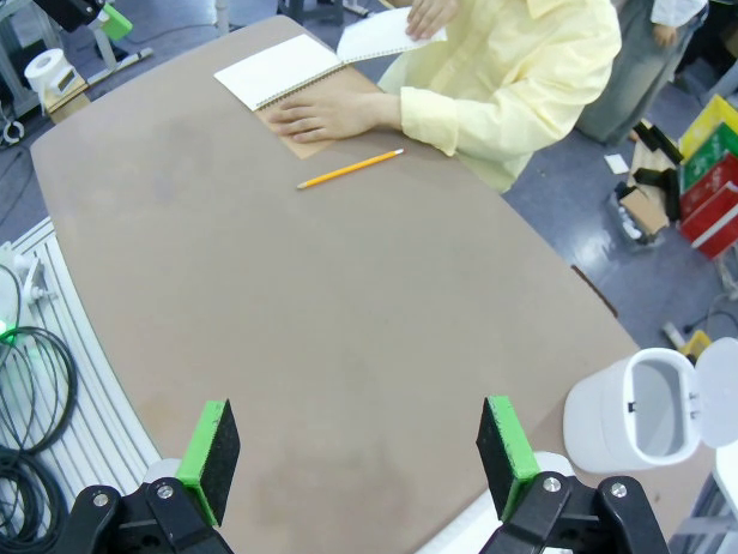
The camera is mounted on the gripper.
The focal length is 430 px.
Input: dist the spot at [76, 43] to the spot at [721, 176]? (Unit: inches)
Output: 149.4 inches
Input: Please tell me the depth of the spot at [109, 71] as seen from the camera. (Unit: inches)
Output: 75.8 inches
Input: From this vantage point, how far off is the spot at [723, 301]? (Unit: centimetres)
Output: 173.2 centimetres
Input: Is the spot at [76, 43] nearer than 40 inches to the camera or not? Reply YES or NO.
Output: NO
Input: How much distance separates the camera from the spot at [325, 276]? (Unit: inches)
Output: 22.2 inches
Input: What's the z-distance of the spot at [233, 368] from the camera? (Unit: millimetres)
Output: 499 millimetres
